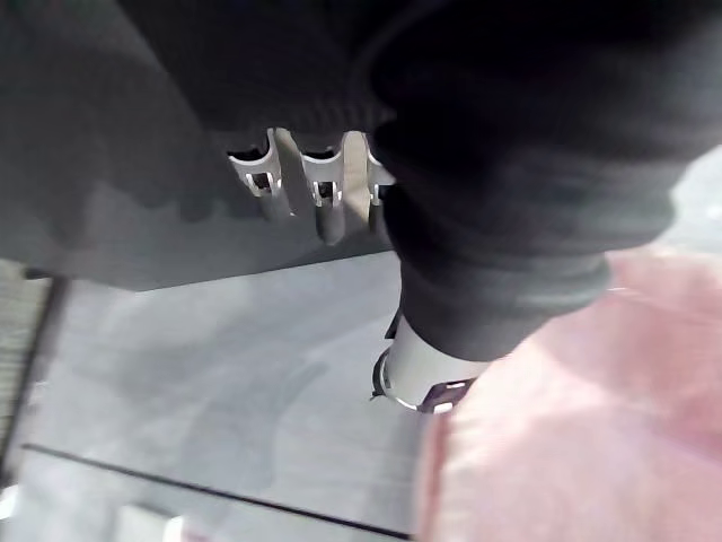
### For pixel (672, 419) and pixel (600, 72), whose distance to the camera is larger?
Pixel (672, 419)

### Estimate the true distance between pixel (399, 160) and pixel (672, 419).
Around 229 mm

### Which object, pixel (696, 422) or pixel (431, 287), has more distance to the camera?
Pixel (696, 422)

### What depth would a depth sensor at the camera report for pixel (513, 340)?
Around 85 mm

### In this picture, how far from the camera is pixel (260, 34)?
Around 58 mm

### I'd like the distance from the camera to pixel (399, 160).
Around 65 mm

